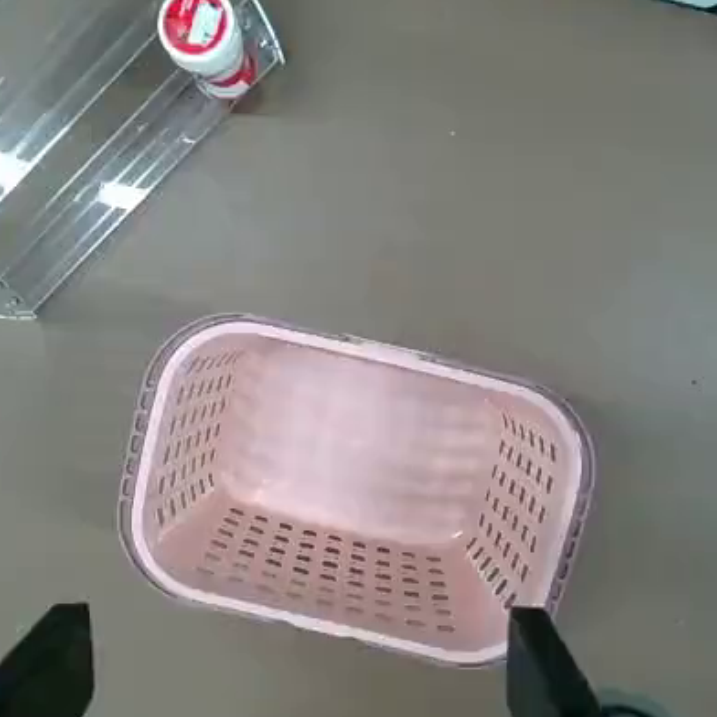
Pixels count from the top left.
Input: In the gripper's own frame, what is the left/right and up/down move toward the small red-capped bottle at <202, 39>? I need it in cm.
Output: 9.4 centimetres to the left and 24.6 centimetres up should do it.
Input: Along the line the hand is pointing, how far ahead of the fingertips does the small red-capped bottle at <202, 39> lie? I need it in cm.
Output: Estimated 36.3 centimetres.
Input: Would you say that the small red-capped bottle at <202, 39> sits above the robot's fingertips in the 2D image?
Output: Yes.
